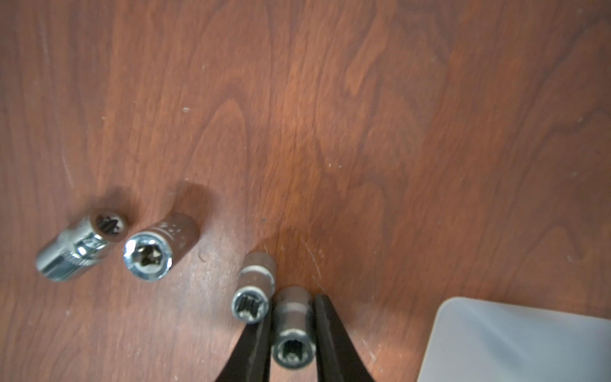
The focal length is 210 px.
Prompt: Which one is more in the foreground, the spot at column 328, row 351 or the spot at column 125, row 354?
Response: The spot at column 328, row 351.

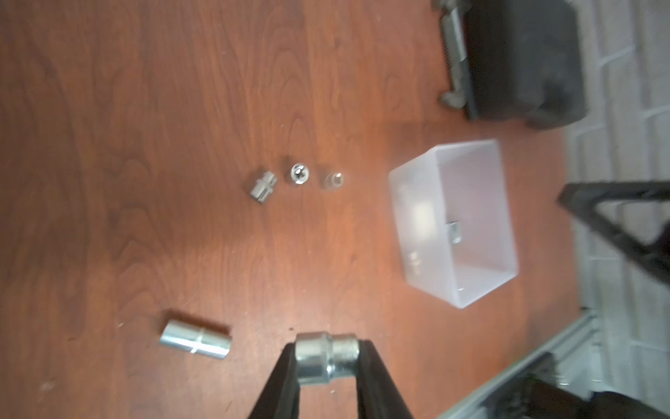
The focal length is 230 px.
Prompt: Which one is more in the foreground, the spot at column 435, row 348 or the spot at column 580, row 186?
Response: The spot at column 580, row 186.

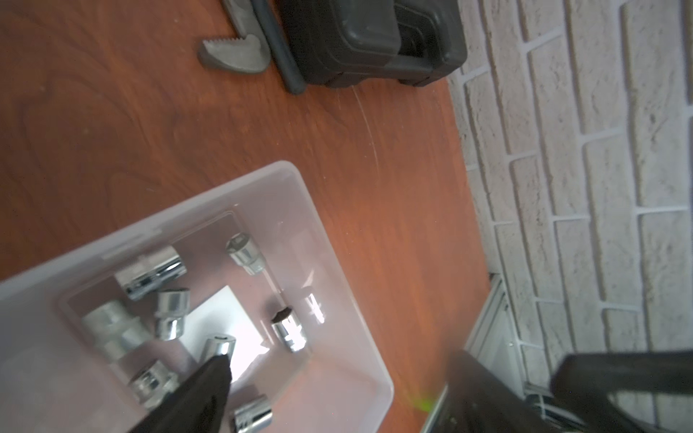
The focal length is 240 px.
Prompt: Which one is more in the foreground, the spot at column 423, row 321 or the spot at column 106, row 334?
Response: The spot at column 106, row 334.

